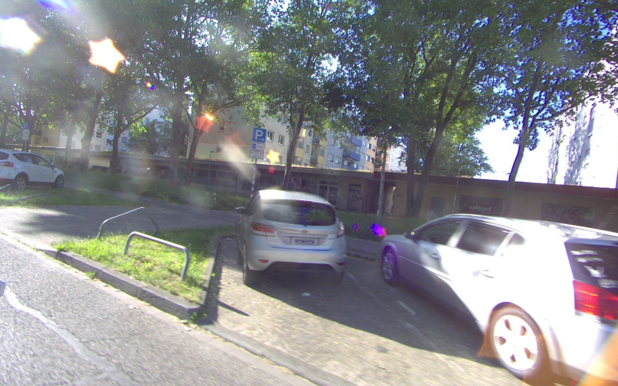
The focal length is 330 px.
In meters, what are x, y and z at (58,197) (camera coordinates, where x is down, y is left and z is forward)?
(0.15, 9.36, 12.25)

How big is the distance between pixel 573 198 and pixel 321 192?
20.3m

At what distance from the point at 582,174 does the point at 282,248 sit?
40312 millimetres

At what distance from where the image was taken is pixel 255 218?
16.4 ft

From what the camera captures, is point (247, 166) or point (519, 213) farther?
point (247, 166)

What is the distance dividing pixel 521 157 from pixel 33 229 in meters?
18.7

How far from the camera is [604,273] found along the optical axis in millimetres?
2775

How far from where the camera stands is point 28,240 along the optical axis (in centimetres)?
651

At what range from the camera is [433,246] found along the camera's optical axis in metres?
4.66

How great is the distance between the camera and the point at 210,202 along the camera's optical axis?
14890 mm

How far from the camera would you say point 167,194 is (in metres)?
16.8

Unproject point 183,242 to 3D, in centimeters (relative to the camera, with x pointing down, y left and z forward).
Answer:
(101, 268, 694)

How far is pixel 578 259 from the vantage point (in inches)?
116

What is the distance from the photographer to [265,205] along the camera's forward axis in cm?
494

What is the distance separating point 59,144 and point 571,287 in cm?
8102

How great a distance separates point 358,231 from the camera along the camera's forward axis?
10727 millimetres

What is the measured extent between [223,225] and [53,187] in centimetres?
1166

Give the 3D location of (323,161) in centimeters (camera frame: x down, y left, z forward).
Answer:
(-491, -235, 5279)

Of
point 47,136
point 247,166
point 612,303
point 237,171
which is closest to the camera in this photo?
point 612,303

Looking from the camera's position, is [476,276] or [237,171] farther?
[237,171]

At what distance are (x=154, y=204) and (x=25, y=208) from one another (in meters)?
4.55

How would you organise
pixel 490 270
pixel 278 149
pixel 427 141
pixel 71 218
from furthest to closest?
pixel 278 149
pixel 427 141
pixel 71 218
pixel 490 270

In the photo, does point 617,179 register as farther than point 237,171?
No
